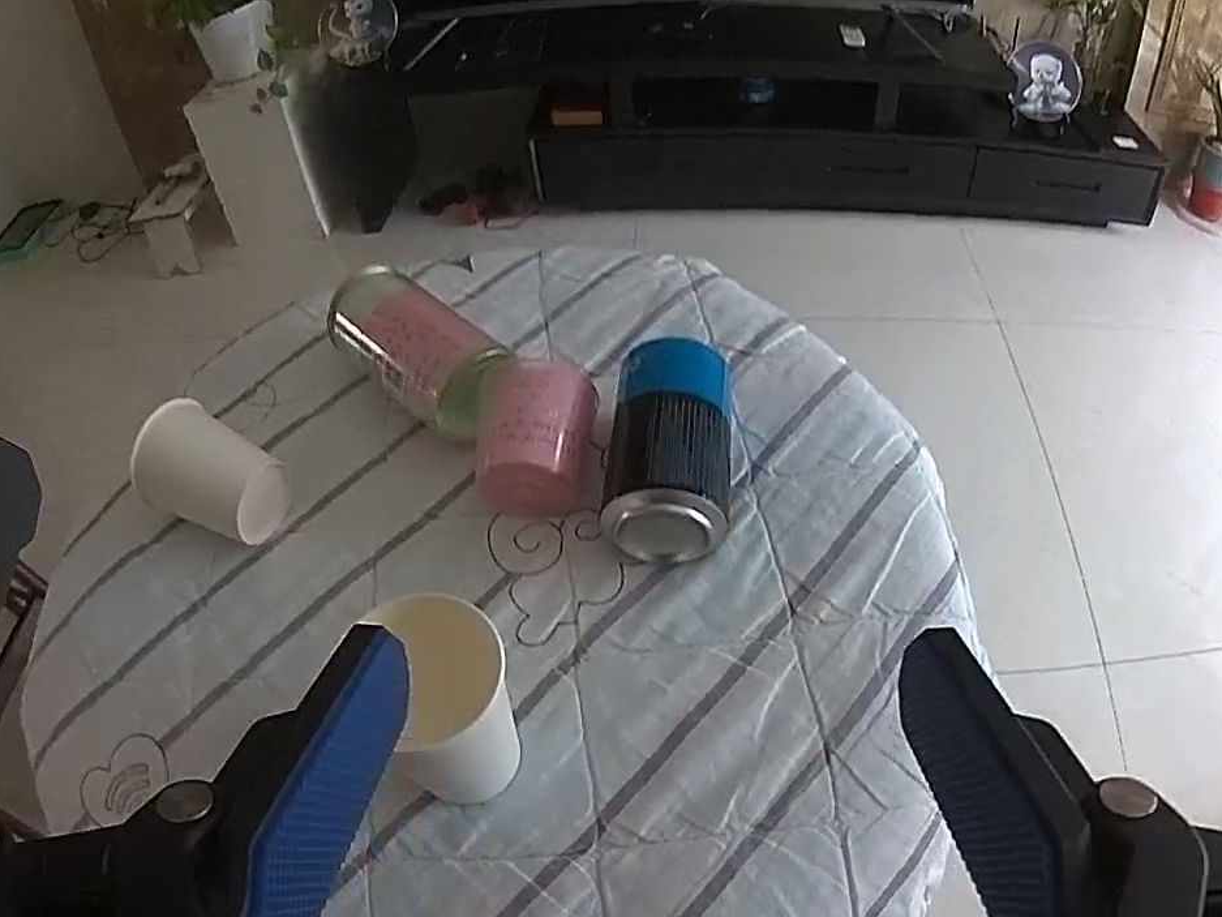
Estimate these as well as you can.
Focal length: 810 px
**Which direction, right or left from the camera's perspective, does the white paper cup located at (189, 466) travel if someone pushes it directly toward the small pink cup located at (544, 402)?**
right

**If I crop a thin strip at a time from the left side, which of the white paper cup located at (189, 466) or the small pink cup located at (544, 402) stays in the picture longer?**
the small pink cup

